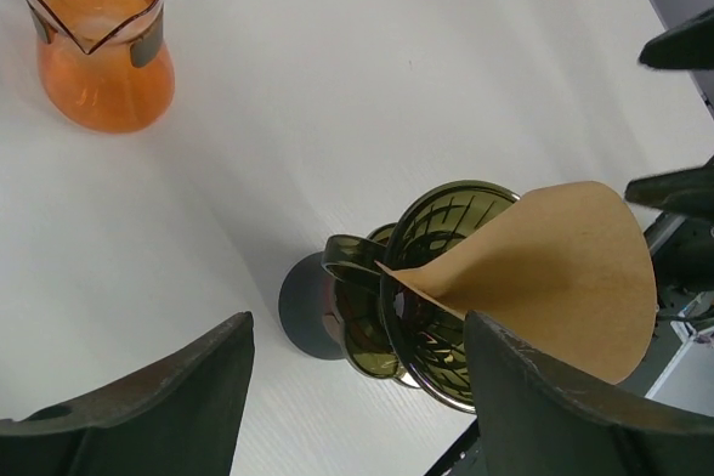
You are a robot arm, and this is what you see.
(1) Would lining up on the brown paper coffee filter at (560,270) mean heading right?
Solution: Yes
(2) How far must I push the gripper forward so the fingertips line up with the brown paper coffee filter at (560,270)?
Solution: Estimated 2.3 inches.
